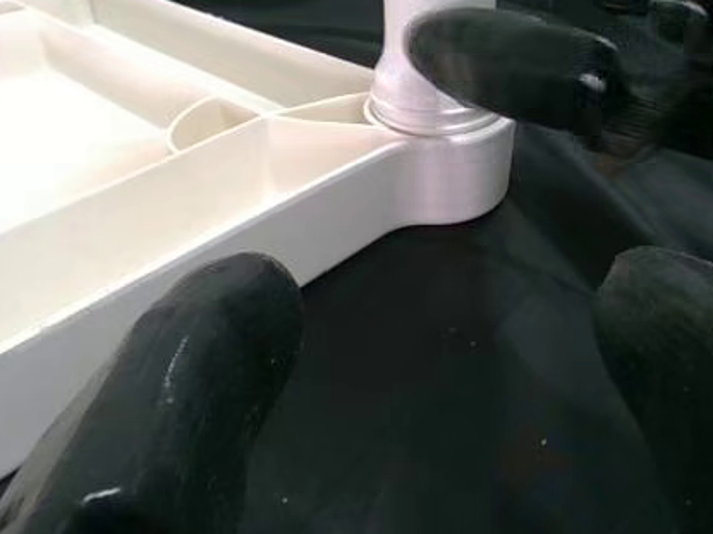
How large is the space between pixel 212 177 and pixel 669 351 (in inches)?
7.21

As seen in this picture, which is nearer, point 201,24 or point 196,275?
point 196,275

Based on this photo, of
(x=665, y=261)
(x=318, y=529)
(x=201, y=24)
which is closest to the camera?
(x=665, y=261)

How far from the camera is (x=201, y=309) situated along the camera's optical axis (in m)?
0.079

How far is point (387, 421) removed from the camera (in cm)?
18.4

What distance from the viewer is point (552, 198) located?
0.263 metres

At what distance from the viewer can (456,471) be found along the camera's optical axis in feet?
0.561

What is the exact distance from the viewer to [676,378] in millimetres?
77

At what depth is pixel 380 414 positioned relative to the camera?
186 mm

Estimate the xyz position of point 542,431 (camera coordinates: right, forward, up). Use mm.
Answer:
(47, 176, -42)

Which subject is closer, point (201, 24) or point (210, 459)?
point (210, 459)

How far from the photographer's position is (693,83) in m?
0.169

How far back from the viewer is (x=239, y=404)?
0.078m

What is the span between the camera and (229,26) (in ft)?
1.013

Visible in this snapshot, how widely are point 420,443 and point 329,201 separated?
0.254ft

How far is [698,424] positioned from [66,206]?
6.75 inches

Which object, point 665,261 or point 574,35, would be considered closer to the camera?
point 665,261

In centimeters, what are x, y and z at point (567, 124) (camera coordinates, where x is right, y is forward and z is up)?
(5.5, 18.0, 3.7)

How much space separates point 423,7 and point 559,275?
9.5 centimetres

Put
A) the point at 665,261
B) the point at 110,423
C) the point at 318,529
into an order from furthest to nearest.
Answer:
the point at 318,529 > the point at 665,261 > the point at 110,423

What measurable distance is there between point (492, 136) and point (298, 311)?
14.9cm

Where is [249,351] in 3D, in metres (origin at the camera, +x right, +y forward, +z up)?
(-0.012, 0.082, -0.010)

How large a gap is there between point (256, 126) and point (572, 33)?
0.114m
